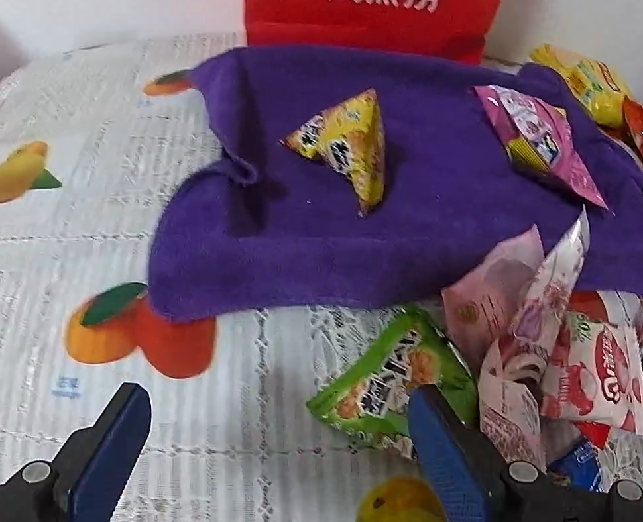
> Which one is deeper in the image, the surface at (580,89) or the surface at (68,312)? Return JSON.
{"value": "surface at (580,89)"}
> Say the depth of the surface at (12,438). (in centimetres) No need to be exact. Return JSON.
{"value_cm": 14}
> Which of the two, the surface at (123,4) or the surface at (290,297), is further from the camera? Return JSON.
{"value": "surface at (123,4)"}
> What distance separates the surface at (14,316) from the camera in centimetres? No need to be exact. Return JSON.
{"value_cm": 18}
